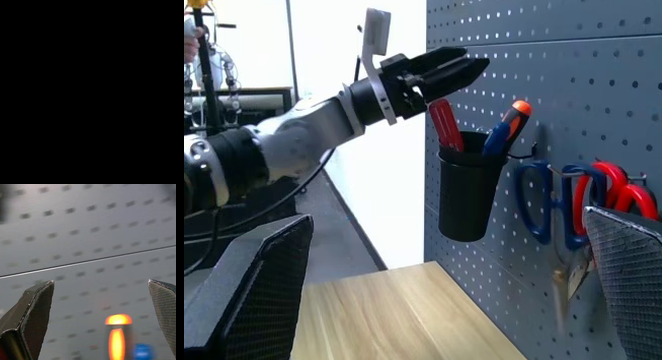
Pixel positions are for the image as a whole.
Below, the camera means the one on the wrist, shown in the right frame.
distance from the spot at [206, 153] to the red-handled screwdriver seen at [443, 125]:
228 mm
distance from the spot at [201, 164] to the spot at [291, 264]:
288 mm
distance from the spot at [328, 150] to the spot at [354, 359]:
292 mm
